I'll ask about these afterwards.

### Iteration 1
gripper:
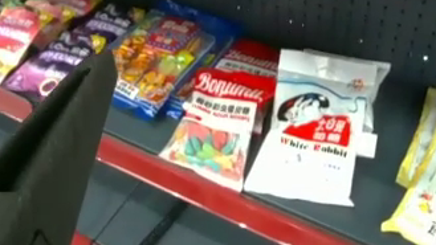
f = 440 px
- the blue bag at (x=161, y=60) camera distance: 70 centimeters.
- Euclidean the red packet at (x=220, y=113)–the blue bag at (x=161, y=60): 15 centimeters.

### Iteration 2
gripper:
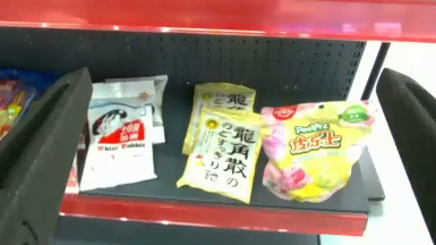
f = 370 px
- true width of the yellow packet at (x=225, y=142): 12 centimeters.
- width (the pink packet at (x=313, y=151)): 15 centimeters.
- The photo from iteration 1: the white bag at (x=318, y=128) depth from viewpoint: 58 centimeters.
